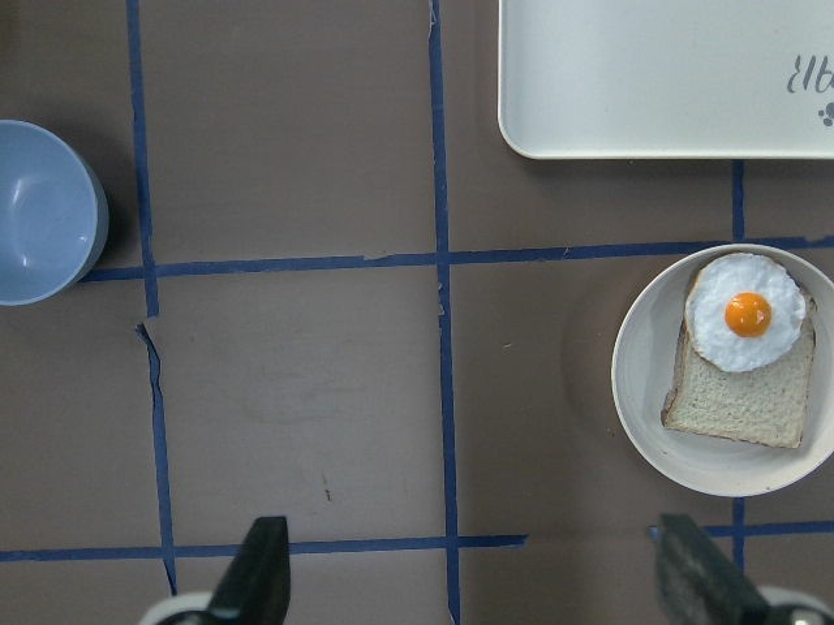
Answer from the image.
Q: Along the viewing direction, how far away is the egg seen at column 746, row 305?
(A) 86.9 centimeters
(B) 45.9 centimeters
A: (B)
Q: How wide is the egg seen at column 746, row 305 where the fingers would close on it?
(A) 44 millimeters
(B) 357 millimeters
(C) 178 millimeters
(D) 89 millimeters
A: (D)
